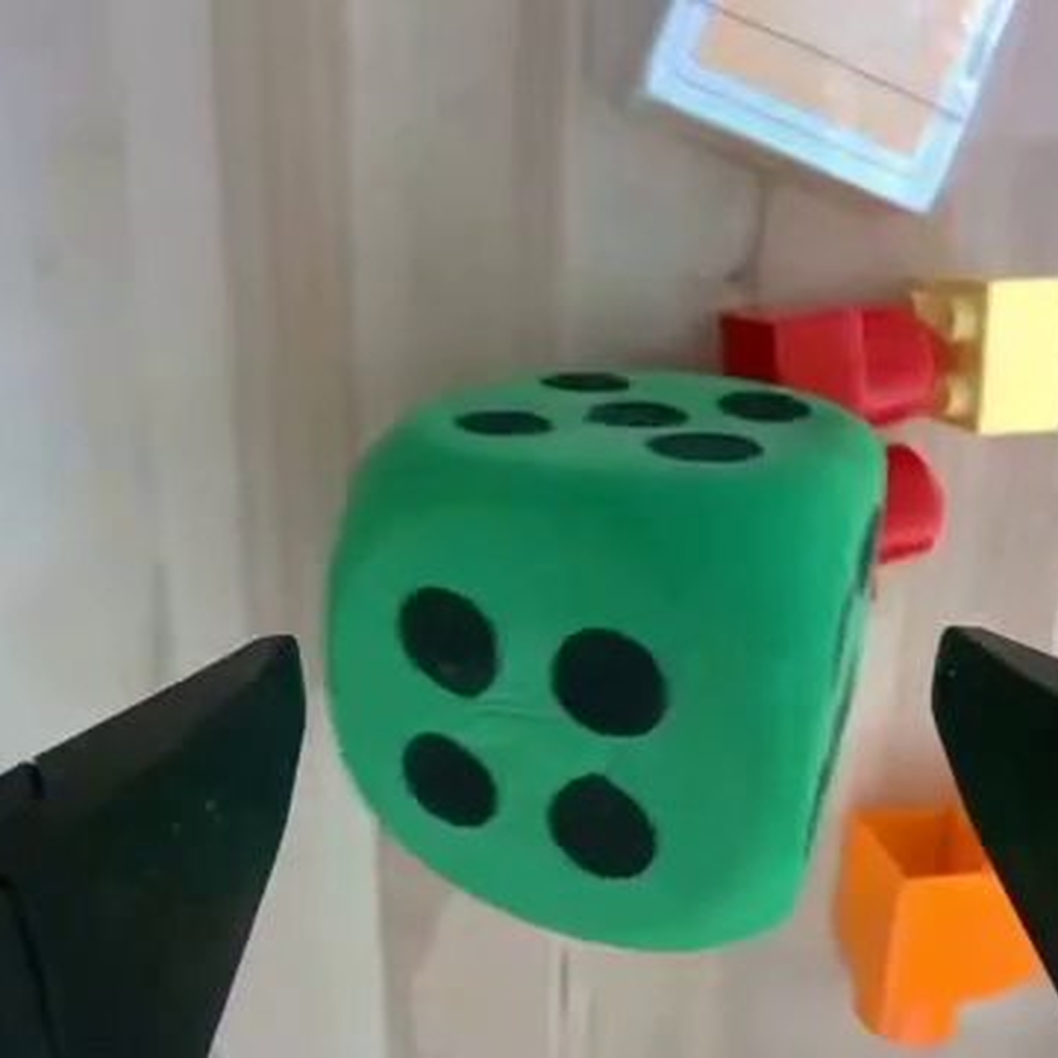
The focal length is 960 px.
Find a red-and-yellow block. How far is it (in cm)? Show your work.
Location: (1000, 321)
Edge pixels: (993, 280), (993, 433)
Apparent size = 433 − 280 = 153 px
Physical size ≈ 3.1 cm
Distance = focal length × physical size ÷ apparent size = 960 × 3.1 ÷ 153 = 19.5 cm
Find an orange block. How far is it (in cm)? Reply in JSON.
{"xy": [933, 941], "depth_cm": 23.6}
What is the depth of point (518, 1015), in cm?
26.0
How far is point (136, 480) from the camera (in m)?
0.21
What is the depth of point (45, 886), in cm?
6.1
